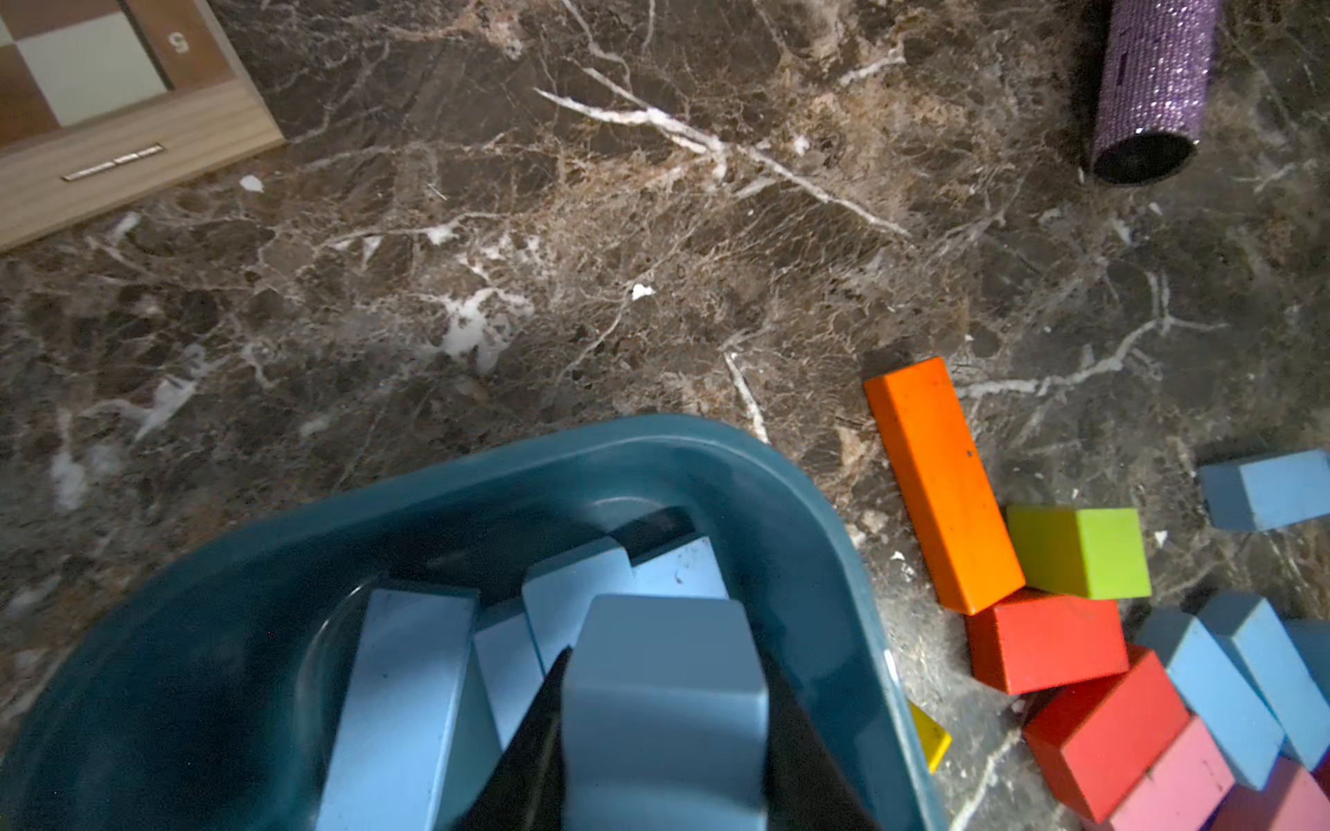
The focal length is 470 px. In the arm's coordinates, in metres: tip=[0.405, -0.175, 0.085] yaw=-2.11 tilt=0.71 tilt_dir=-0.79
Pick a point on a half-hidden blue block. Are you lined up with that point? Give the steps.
Half-hidden blue block: pixel (1207, 679)
Going straight down, the gripper lands at: (654, 666)
Gap right in the picture ≈ 0.242 m
Gap up in the picture ≈ -0.035 m
Picture right, in the arm's axes = (cos(yaw), sin(yaw)) = (cos(-2.11), sin(-2.11)) = (-0.513, -0.858)
Picture up, in the arm's axes = (-sin(yaw), cos(yaw)) = (0.858, -0.513)
Move = gap right * picture right + gap up * picture up = 0.242 * (-0.513, -0.858) + (-0.035) * (0.858, -0.513) = (-0.154, -0.190) m
New position = tip + move = (0.405, -0.175) + (-0.154, -0.190) = (0.251, -0.365) m
Length of the move = sqrt((-0.154)^2 + (-0.190)^2) = 0.245 m
Lined up (within 0.02 m)? 0.245 >= 0.02, so no
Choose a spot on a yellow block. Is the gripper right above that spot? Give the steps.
Yellow block: pixel (935, 739)
Going straight down, the gripper lands at: (654, 666)
Gap right in the picture ≈ 0.101 m
Gap up in the picture ≈ -0.038 m
Picture right, in the arm's axes = (cos(yaw), sin(yaw)) = (cos(-2.11), sin(-2.11)) = (-0.513, -0.858)
Picture up, in the arm's axes = (-sin(yaw), cos(yaw)) = (0.858, -0.513)
Move = gap right * picture right + gap up * picture up = 0.101 * (-0.513, -0.858) + (-0.038) * (0.858, -0.513) = (-0.084, -0.067) m
New position = tip + move = (0.405, -0.175) + (-0.084, -0.067) = (0.321, -0.242) m
Length of the move = sqrt((-0.084)^2 + (-0.067)^2) = 0.107 m
Lined up (within 0.02 m)? 0.107 >= 0.02, so no
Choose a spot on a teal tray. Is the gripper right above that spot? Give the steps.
Teal tray: pixel (182, 722)
Going straight down, the gripper lands at: (654, 666)
Gap right in the picture ≈ -0.097 m
Gap up in the picture ≈ -0.013 m
Picture right, in the arm's axes = (cos(yaw), sin(yaw)) = (cos(-2.11), sin(-2.11)) = (-0.513, -0.858)
Picture up, in the arm's axes = (-sin(yaw), cos(yaw)) = (0.858, -0.513)
Move = gap right * picture right + gap up * picture up = -0.097 * (-0.513, -0.858) + (-0.013) * (0.858, -0.513) = (0.039, 0.090) m
New position = tip + move = (0.405, -0.175) + (0.039, 0.090) = (0.444, -0.085) m
Length of the move = sqrt(0.039^2 + 0.090^2) = 0.098 m
Lined up (within 0.02 m)? 0.098 >= 0.02, so no
